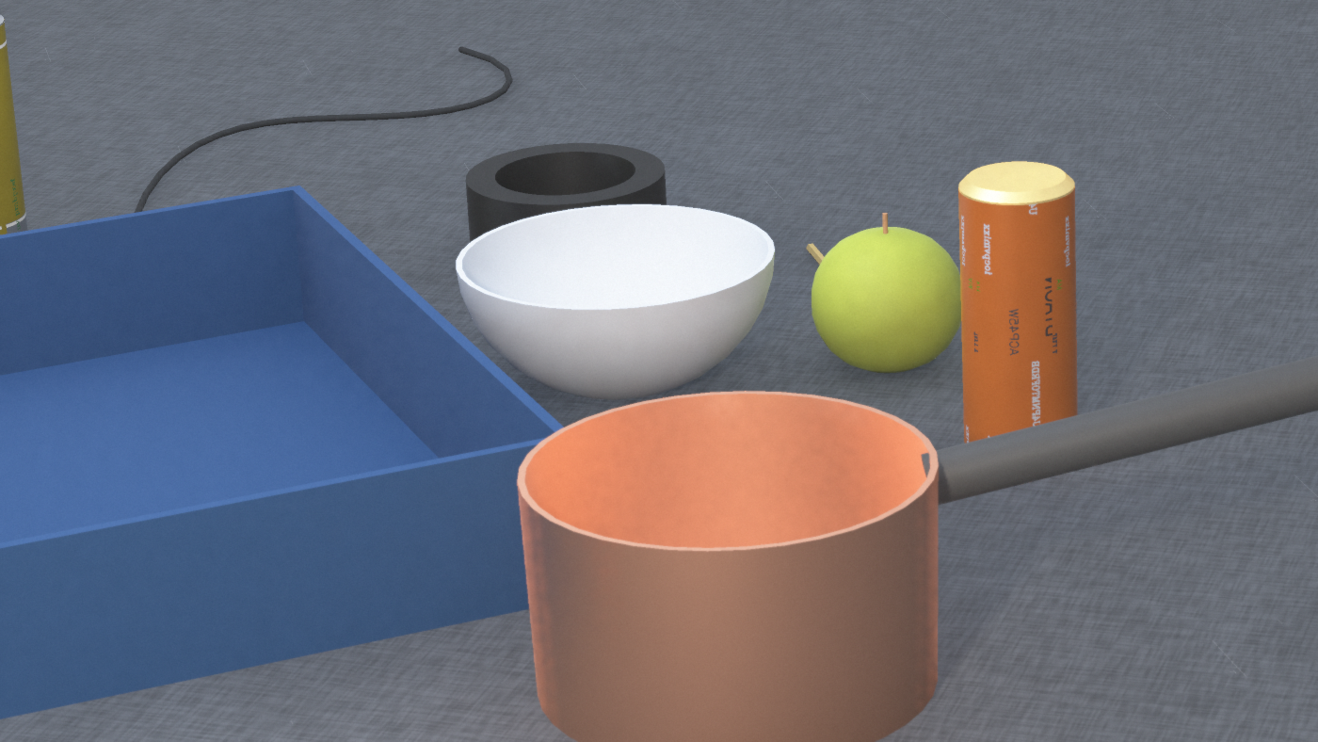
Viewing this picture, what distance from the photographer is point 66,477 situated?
6.071 ft

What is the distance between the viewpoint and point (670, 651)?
1520 mm

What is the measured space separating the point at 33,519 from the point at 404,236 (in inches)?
16.53

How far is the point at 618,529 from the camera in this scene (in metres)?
1.658

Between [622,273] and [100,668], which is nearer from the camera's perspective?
[100,668]

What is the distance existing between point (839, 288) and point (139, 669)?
0.443 meters

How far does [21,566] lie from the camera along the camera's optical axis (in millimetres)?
1594

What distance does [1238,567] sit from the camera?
1694 millimetres

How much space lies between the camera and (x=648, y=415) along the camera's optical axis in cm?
165.1

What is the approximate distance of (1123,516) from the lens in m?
1.753

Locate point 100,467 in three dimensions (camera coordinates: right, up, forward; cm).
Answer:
(-26.6, -4.6, 186.1)

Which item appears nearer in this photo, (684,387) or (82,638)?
(82,638)

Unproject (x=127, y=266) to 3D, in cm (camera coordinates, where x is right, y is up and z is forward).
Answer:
(-27.1, 5.3, 199.4)

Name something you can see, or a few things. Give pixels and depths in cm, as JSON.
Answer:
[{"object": "bowl", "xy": [617, 275], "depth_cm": 200.2}]

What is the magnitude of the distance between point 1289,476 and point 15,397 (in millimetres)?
633

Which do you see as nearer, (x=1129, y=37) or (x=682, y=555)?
(x=682, y=555)

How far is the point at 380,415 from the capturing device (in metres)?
1.907

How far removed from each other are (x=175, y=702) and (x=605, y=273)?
0.461 m
